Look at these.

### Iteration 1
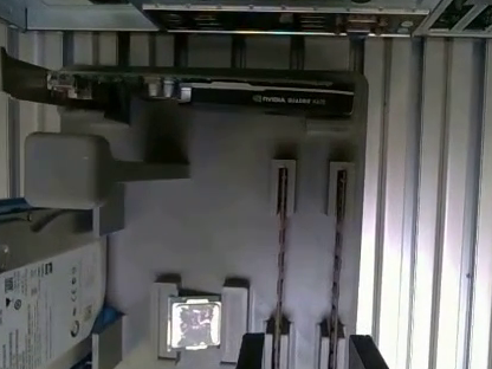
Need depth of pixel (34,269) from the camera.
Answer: About 24.2 centimetres
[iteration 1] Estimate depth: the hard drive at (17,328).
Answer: About 23.1 centimetres
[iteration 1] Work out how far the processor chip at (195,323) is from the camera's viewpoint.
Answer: About 31.1 centimetres

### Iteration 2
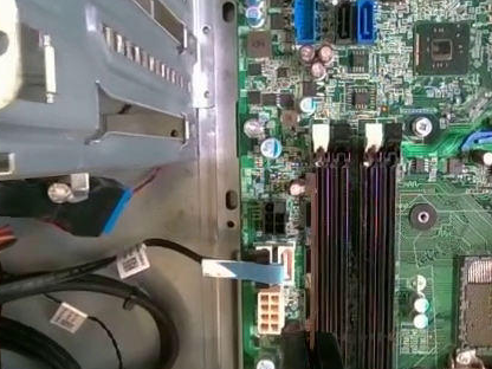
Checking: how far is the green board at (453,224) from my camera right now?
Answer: About 19.9 centimetres

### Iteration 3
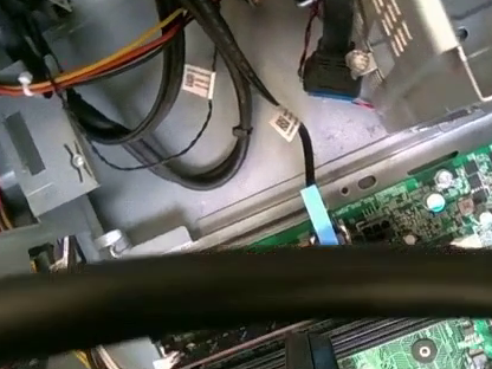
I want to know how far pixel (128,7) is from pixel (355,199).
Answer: About 15.2 centimetres
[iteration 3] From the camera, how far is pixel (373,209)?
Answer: About 22.0 centimetres
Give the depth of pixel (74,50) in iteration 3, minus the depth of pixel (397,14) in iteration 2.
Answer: 6.0 centimetres
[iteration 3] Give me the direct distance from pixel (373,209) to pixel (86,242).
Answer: About 14.7 centimetres
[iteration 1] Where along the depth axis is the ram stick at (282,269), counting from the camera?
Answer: About 30.6 centimetres
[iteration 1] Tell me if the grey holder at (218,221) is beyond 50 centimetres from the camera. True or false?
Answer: False
